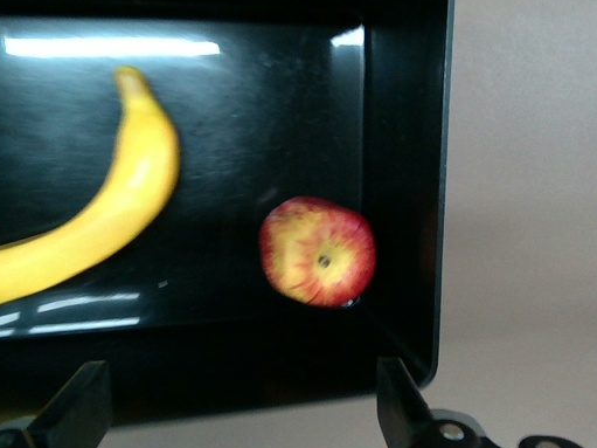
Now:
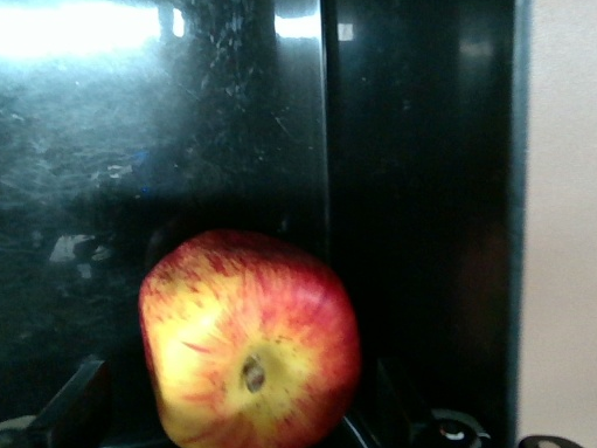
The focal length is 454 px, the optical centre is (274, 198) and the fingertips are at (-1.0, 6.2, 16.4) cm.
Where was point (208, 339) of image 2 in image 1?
[307, 239]
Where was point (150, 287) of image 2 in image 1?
[272, 220]
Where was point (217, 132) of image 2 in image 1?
[302, 144]
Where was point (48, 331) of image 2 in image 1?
[208, 244]
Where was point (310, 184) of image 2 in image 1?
[351, 176]
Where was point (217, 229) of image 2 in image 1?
[303, 196]
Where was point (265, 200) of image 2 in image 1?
[327, 183]
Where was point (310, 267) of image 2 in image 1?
[352, 213]
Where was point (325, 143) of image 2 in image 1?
[361, 153]
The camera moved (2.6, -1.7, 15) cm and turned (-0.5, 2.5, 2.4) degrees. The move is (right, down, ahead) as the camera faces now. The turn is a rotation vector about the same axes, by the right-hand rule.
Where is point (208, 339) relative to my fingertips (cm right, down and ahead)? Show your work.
Same point in image 1: (307, 239)
Lens distortion: small
Without the rotation = (307, 239) rotated by (0.5, -2.5, -2.4) degrees = (289, 234)
Disparity in y = 234 - 339 = -105 px
Pixels from centre = 234 - 198 = 36 px
Depth = (focal length * move down - pixels from centre * move ahead) / disparity = (454 * (-1.7) - 36 * 15) / (-105) = (-771.8 - 540) / (-105) = -1311.8 / (-105) = 12.5 cm
Right of the camera = (x - centre x) * depth / focal length = (208 - 274) * 12.5 / 454 = -1.8 cm
Down from the camera = (y - centre y) * depth / focal length = (339 - 198) * 12.5 / 454 = 3.9 cm
From the fingertips = (right, down, depth) - fingertips = (-1.8, 3.9, 12.5) - (-1.0, 6.2, 16.4) = (-0.8, -2.3, -3.9) cm
Between the fingers? no
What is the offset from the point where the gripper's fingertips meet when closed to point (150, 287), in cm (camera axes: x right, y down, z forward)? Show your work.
Same point in image 1: (272, 220)
Lens distortion: small
Without the rotation = (272, 220) rotated by (0.5, -2.5, -2.4) degrees = (253, 217)
Disparity in x = 253 - 150 = 103 px
Pixels from centre = 253 - 274 = -21 px
Depth = (focal length * move right - pixels from centre * move ahead) / disparity = (454 * 2.6 - (-21) * 15) / 103 = (1180.4 - (-315)) / 103 = 1495.4 / 103 = 14.5 cm
Right of the camera = (x - centre x) * depth / focal length = (150 - 274) * 14.5 / 454 = -4.0 cm
Down from the camera = (y - centre y) * depth / focal length = (287 - 198) * 14.5 / 454 = 2.8 cm
From the fingertips = (right, down, depth) - fingertips = (-4.0, 2.8, 14.5) - (-1.0, 6.2, 16.4) = (-3.0, -3.4, -1.9) cm
Between the fingers? no
